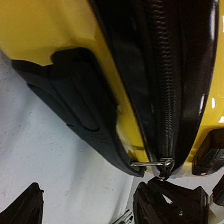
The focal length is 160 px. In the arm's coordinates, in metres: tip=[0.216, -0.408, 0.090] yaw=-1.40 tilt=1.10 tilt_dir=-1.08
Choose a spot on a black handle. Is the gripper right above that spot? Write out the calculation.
Black handle: pixel (76, 103)
Spot straight below the gripper: (9, 158)
Gap right in the picture: about -0.009 m (as if seen from straight overhead; perspective puts the point's pixel right of the landing spot)
Gap up in the picture: about 0.057 m
Picture right, in the arm's axes = (cos(yaw), sin(yaw)) = (cos(-1.40), sin(-1.40)) = (0.170, -0.985)
Picture up, in the arm's axes = (-sin(yaw), cos(yaw)) = (0.985, 0.170)
Move = gap right * picture right + gap up * picture up = -0.009 * (0.170, -0.985) + 0.057 * (0.985, 0.170) = (0.055, 0.019) m
Target = tip + move = (0.216, -0.408) + (0.055, 0.019) = (0.271, -0.389) m
Length of the move = sqrt(0.055^2 + 0.019^2) = 0.058 m
Lined up (within 0.02 m)? 0.058 >= 0.02, so no
